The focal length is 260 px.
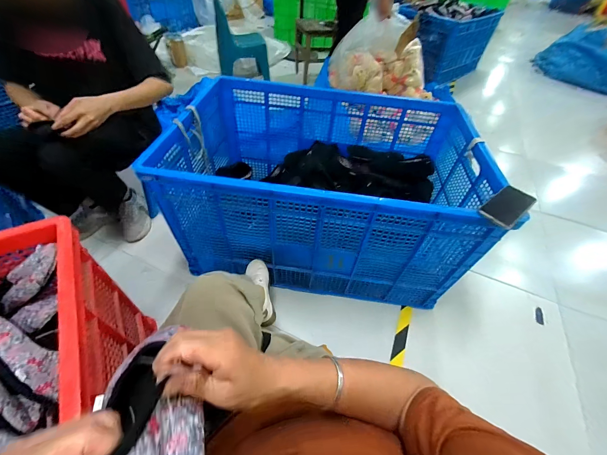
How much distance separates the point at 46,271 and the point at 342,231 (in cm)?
67.9

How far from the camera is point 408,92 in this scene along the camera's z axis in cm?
204.9

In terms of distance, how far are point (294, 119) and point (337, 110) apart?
21.1 centimetres

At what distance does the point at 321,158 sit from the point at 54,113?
884mm

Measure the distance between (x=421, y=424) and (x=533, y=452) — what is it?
3.62 inches

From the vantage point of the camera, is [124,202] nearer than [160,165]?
No

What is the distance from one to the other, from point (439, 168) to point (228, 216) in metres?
0.97

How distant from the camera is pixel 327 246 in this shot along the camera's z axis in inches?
33.39

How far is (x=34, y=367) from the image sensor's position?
44.4 cm

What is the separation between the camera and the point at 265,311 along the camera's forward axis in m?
0.79

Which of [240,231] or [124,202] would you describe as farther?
[124,202]

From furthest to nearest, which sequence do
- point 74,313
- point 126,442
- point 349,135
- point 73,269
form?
point 349,135, point 73,269, point 74,313, point 126,442

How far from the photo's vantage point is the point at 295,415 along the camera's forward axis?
0.33 metres

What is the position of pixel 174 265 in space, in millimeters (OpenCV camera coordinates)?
(-540, 161, 1102)

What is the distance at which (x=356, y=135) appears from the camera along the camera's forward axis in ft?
4.18

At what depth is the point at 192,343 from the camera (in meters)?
0.22

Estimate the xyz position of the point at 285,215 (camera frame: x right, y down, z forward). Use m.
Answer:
(-0.052, -0.037, 0.773)

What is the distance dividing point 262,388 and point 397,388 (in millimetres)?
175

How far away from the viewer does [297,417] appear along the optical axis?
0.33 m

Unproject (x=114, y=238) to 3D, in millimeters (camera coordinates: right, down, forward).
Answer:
(-867, 49, 1211)

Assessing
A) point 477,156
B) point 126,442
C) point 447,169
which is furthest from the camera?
point 447,169

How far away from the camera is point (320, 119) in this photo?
1.25 meters

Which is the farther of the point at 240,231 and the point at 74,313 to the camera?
the point at 240,231
